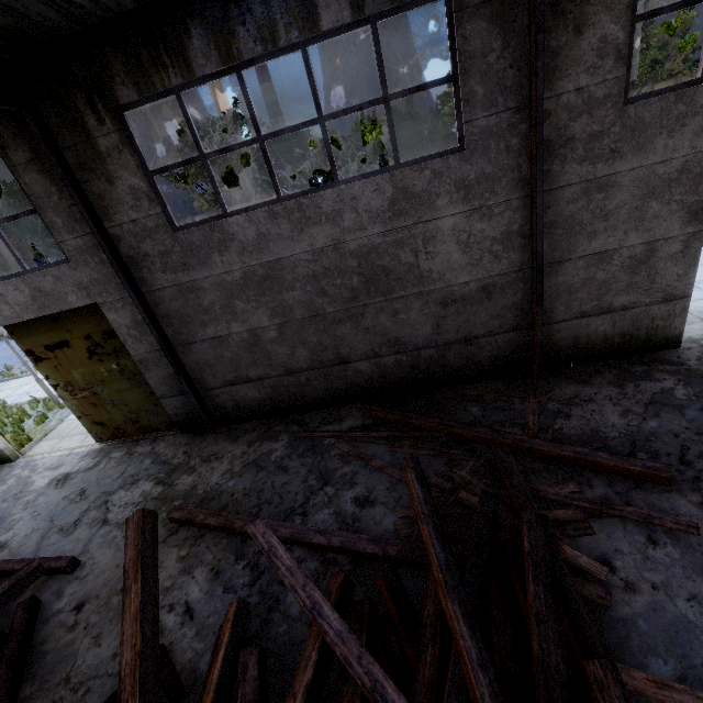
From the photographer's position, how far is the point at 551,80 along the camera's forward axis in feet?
17.7

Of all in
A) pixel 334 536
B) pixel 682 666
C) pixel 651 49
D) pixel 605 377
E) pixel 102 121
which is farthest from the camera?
pixel 651 49

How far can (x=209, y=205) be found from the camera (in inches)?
1014

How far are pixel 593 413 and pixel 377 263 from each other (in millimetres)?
4977

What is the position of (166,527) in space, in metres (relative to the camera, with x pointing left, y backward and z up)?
(3.59, -6.82, -3.42)

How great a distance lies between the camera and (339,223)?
6.61m

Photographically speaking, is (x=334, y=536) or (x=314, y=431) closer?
(x=334, y=536)

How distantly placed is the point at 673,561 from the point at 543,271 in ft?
15.4

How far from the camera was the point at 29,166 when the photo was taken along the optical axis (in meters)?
6.41

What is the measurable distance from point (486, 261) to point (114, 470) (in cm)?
1000

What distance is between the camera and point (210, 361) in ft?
27.3

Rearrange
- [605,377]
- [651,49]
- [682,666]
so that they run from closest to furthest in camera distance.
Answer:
[682,666]
[605,377]
[651,49]

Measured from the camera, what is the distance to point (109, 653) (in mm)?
5082

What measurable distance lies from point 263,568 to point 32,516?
649 centimetres

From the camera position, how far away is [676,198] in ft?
20.0

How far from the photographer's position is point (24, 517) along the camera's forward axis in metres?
8.16

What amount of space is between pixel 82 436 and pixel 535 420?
41.7 feet

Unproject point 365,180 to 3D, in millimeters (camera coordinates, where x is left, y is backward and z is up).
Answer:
(-243, -6230, 3028)

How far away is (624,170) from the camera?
5941mm

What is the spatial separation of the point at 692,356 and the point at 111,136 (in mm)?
11834

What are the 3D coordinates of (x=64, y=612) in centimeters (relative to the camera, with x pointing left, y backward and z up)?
(476, -582, -432)

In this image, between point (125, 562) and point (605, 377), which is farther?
point (605, 377)
